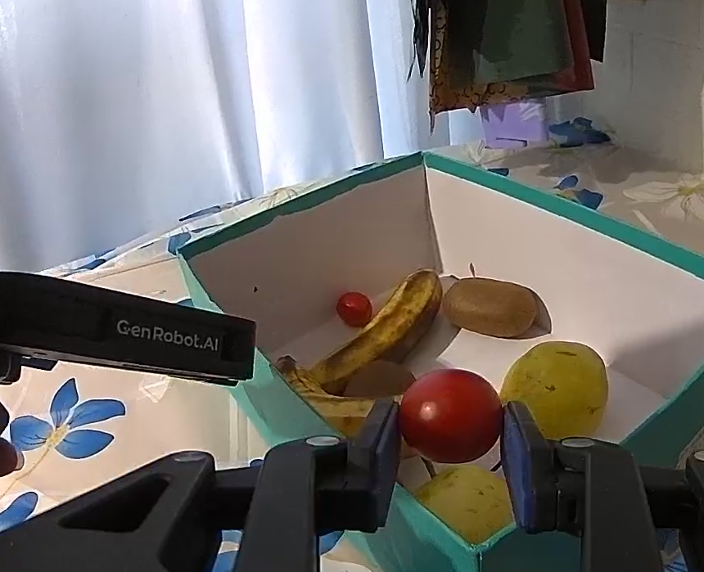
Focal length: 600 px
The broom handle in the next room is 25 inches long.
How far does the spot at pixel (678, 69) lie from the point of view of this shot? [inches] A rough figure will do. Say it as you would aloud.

twenty-two inches

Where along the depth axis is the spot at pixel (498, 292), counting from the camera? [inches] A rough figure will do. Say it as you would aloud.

seventeen inches

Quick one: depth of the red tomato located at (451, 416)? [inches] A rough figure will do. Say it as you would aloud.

five inches

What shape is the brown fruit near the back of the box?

It is oval.

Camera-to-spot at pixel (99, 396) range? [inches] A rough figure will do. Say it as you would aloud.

eighteen inches

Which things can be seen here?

Gripper, box, bananas, red and yellow-green fruits, brown fruit, floral cloth, curtain, hanging cloths

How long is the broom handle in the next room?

25 inches

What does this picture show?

A black gripper holds a round red fruit, apparently a tomato, over an open box of fruit on a flower-patterned cloth.

